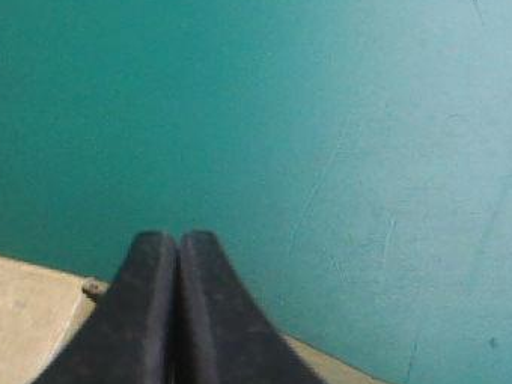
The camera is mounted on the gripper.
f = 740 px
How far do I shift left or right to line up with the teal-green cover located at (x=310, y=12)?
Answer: 8.1 centimetres to the right
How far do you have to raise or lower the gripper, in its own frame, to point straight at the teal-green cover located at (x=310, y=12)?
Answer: 3.8 centimetres down
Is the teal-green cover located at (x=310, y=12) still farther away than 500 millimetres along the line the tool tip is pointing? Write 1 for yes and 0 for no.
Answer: 0
